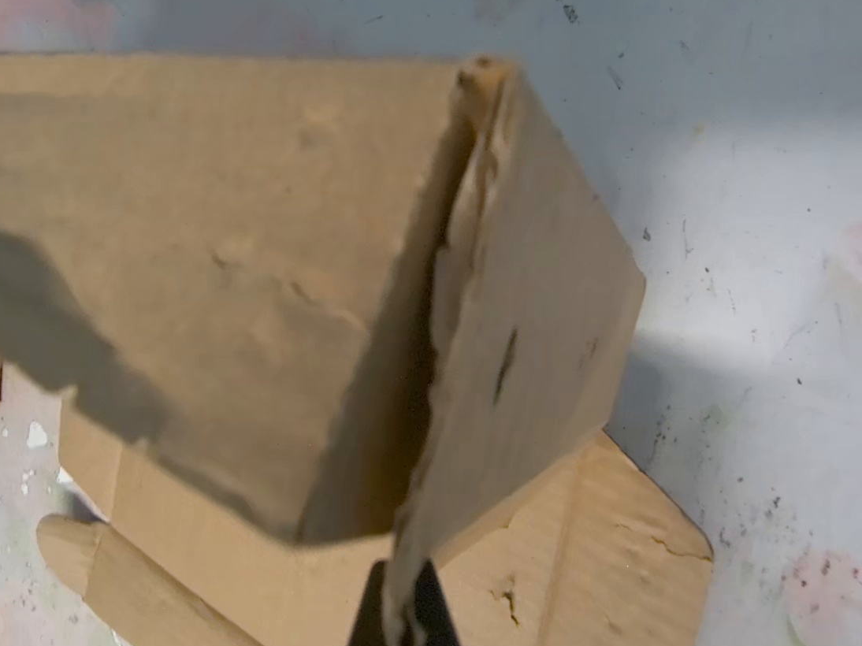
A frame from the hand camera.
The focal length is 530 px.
Prompt: What's the remaining forward stroke to the cardboard at pixel 580,587?
1. 4.8 cm 2. 7.8 cm
Response: 2

Prompt: Left or right of the claw is the cardboard at pixel 580,587?
1. left 2. right
Response: 2

